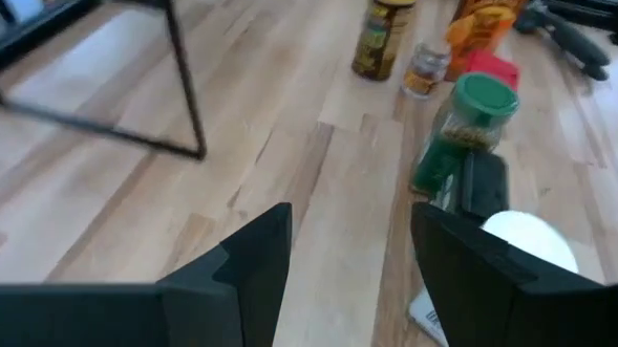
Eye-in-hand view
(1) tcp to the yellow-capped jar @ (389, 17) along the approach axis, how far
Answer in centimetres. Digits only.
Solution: 26.7
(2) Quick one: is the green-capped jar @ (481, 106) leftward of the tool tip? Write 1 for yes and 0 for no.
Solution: 0
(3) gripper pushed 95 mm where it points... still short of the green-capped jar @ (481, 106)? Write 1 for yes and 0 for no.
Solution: 1
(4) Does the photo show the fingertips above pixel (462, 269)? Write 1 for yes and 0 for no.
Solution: 1
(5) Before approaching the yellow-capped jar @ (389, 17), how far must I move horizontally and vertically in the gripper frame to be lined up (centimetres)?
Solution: 5.2 right, 7.5 up
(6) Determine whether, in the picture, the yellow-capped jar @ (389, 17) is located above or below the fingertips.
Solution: above
